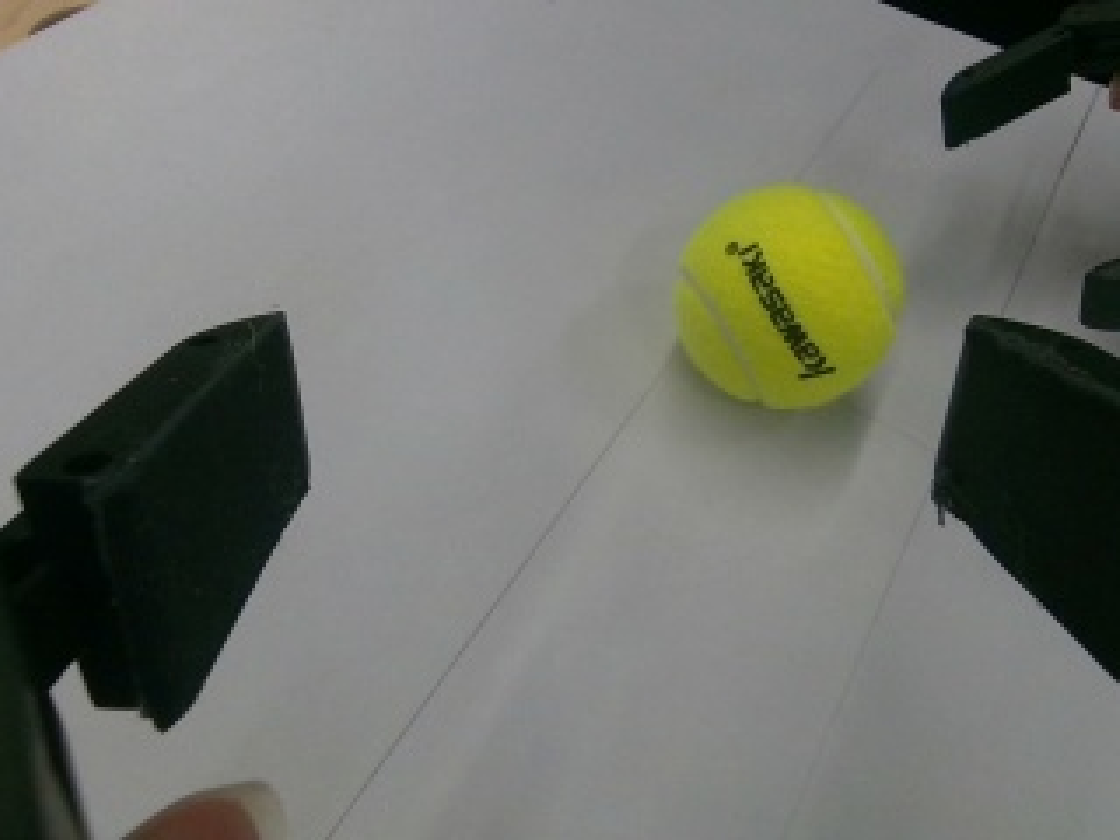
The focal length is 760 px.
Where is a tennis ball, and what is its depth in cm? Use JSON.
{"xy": [792, 278], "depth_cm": 20.1}
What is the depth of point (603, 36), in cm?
35.4
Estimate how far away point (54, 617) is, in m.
0.07
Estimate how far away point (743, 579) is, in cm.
21.9
